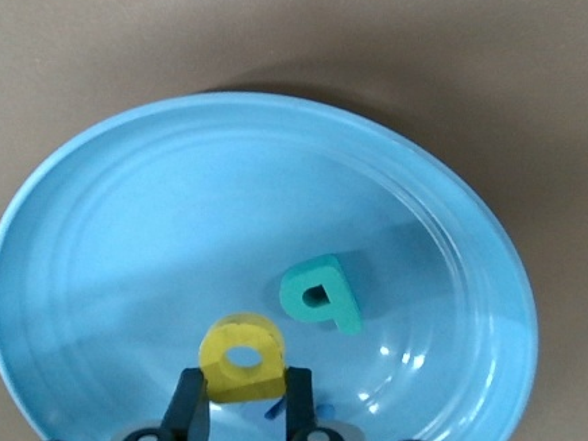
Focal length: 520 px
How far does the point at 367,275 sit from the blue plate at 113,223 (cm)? About 9.5cm.
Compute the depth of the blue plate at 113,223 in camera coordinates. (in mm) About 190mm.
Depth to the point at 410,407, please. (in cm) About 21.6cm.
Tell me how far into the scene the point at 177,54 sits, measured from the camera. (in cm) About 16.9cm.
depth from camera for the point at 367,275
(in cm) About 19.5cm.
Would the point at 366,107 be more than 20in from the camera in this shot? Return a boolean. False
